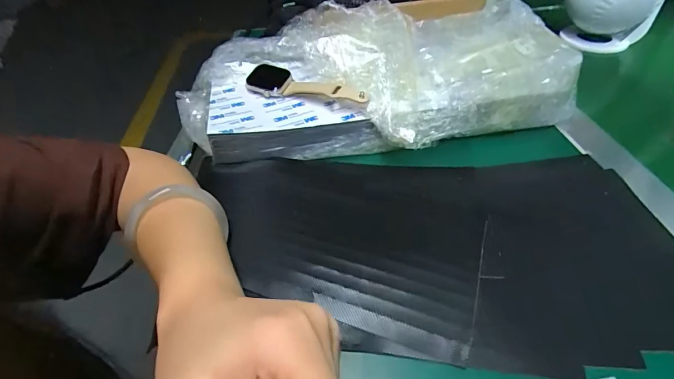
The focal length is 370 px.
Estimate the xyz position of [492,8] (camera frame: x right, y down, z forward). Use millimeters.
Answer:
(173, -201, 412)

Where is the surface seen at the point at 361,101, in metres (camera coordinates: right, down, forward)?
(0.022, -0.079, 0.332)

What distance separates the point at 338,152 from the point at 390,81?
0.263ft

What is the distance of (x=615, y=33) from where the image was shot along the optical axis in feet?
1.671

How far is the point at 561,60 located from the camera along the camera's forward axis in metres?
0.328

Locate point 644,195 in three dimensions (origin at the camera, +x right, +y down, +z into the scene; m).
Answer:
(0.265, 0.006, 0.320)

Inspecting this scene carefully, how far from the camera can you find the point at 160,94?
51.9 centimetres

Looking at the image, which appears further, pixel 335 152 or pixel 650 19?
pixel 650 19

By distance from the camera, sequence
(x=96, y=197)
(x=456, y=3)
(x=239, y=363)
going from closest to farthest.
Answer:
(x=239, y=363)
(x=96, y=197)
(x=456, y=3)

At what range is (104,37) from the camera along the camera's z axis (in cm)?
46.8

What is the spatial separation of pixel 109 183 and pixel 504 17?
0.415m

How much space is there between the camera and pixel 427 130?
32.1 cm

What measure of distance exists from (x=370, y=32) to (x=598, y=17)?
0.326 m

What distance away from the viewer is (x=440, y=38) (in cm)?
39.1

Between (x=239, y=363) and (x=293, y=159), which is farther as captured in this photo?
(x=293, y=159)

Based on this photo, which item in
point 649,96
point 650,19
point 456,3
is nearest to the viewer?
point 456,3

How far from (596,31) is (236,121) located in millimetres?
488

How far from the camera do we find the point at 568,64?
328 mm

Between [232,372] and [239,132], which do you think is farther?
[239,132]

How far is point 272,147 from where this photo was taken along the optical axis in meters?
0.340

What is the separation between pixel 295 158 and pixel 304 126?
0.032m

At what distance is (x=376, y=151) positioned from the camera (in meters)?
0.356

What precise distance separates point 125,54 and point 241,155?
0.916ft
